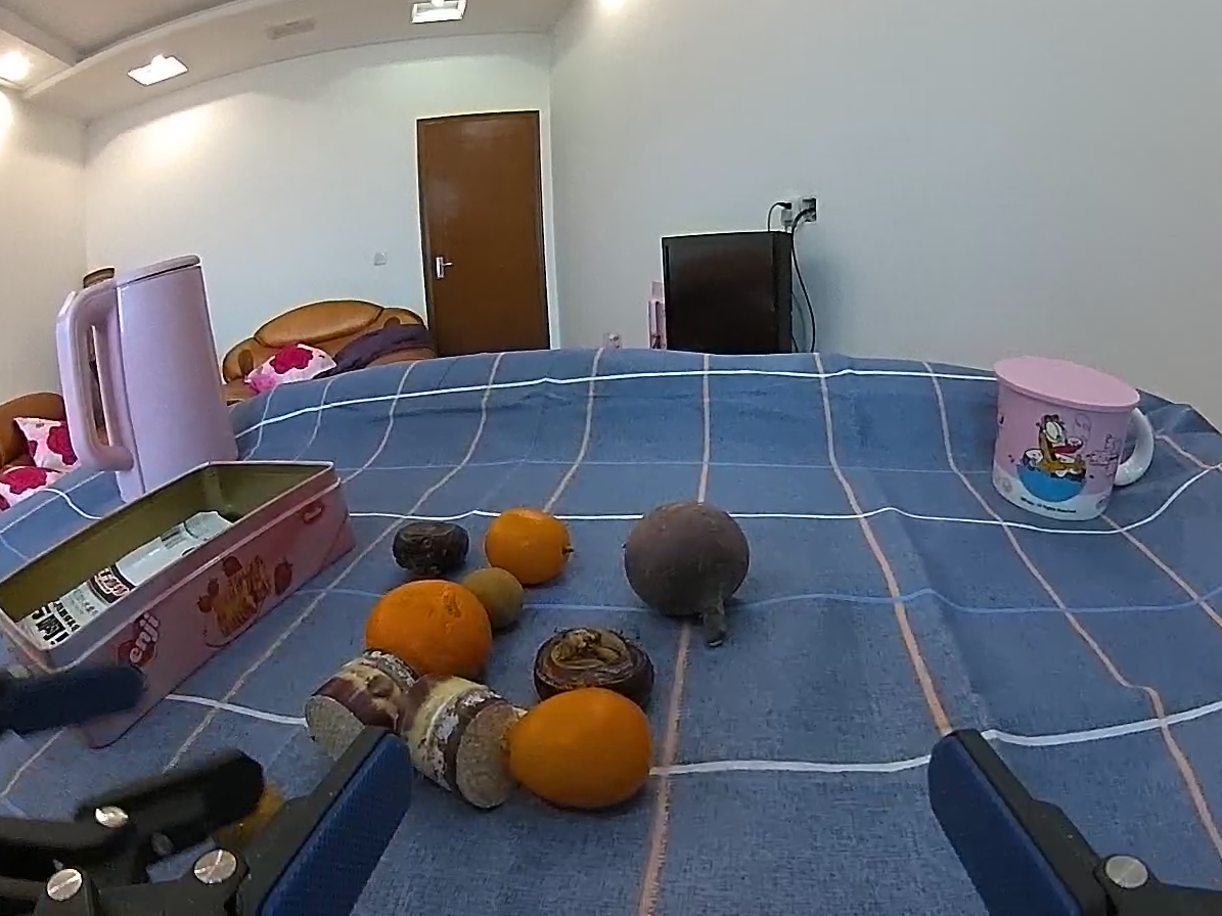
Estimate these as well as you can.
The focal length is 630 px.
Raising the minimum range of a depth filter until one of the dark wrinkled fruit near (431,546) or the orange near (578,749) is dropped, which goes first?
the orange

If the robot collected items in top-down order as shown in the photo, which of the orange near (578,749) or the dark wrinkled fruit near (431,546) would be collected earlier?
the dark wrinkled fruit

